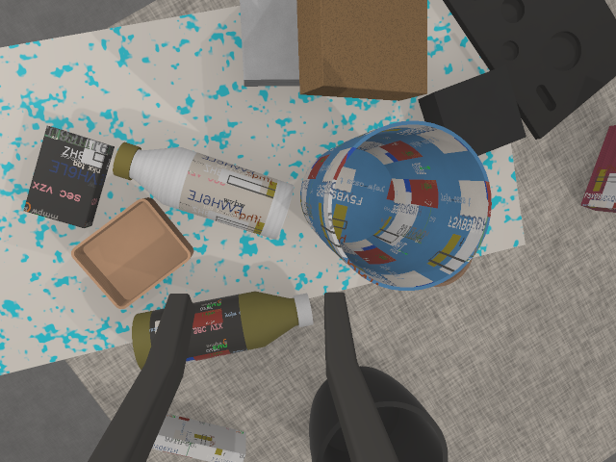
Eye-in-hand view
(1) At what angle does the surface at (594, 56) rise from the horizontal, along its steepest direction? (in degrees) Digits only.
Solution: 0
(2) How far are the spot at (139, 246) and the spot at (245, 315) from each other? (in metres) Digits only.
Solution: 0.12
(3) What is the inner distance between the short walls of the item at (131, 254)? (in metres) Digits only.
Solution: 0.08
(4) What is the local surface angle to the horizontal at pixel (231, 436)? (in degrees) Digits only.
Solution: 90
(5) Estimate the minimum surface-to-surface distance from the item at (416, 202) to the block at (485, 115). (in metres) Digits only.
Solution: 0.05
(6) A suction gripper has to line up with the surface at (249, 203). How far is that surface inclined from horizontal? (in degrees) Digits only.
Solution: 2
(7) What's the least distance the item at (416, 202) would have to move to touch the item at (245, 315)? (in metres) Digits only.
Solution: 0.05
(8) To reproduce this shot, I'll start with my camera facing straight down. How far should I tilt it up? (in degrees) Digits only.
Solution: 10
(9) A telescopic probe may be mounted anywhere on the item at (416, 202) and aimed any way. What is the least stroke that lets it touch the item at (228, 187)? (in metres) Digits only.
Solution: 0.01
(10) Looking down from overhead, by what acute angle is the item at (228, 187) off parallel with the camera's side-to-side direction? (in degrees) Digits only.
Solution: 19
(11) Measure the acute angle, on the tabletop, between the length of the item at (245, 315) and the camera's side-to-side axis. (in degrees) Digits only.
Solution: 9
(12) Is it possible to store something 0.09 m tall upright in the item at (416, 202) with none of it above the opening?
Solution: Yes.
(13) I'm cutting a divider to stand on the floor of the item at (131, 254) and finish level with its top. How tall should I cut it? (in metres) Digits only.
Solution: 0.02
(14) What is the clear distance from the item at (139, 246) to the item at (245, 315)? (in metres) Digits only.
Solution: 0.01
